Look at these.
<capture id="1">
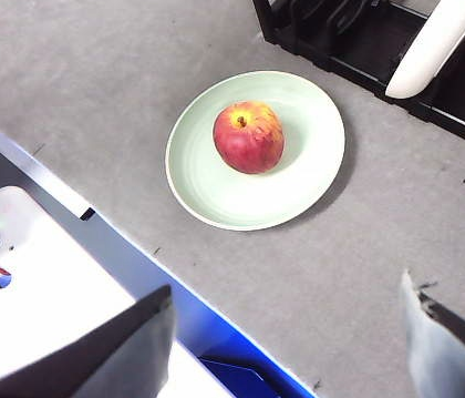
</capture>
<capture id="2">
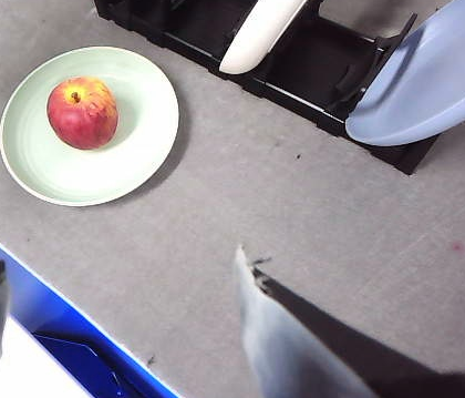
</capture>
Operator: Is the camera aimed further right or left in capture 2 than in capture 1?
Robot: right
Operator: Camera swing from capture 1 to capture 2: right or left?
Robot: right
